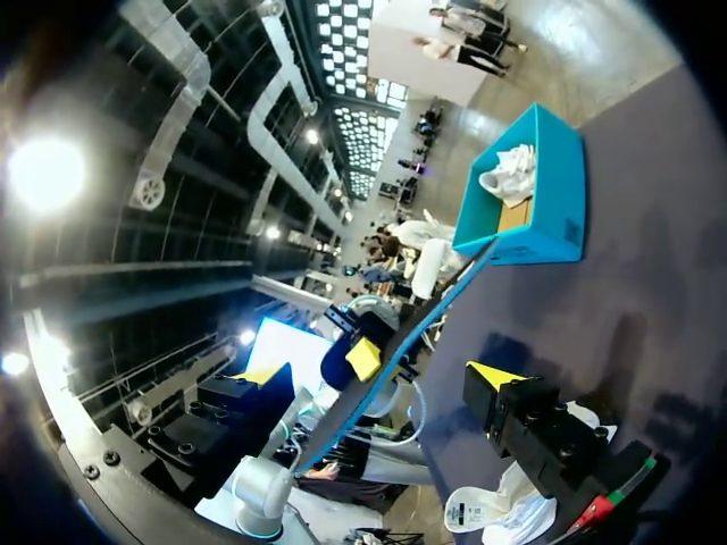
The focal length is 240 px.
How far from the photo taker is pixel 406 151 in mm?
6770

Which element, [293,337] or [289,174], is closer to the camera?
[293,337]

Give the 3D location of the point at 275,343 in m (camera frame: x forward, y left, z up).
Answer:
(1.797, 0.861, -0.531)

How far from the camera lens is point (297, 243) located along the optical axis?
24.567ft

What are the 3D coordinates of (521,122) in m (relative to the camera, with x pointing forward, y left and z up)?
(0.376, -0.317, 0.350)

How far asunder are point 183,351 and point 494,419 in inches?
258.09

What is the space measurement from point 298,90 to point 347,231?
472.0 cm

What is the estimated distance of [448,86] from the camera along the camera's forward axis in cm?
396.8

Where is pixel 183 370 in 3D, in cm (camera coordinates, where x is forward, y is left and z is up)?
(409.9, 484.8, -226.3)

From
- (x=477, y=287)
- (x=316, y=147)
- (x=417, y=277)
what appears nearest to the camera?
(x=477, y=287)

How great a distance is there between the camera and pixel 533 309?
42.6 cm

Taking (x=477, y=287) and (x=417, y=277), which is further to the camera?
(x=417, y=277)

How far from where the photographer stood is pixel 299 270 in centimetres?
759.3

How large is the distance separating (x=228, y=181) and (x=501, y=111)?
562.8 cm

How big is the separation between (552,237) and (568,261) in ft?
0.302

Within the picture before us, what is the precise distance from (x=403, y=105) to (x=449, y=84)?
2.351 m

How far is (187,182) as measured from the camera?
3287 mm

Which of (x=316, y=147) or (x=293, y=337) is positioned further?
(x=316, y=147)

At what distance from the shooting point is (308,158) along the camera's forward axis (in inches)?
272.87

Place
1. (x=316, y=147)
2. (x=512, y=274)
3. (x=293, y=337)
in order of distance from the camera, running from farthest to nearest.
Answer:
1. (x=316, y=147)
2. (x=293, y=337)
3. (x=512, y=274)

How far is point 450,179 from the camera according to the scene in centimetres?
435.9

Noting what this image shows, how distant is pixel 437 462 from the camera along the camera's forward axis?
0.523m

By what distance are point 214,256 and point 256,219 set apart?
161.7 centimetres
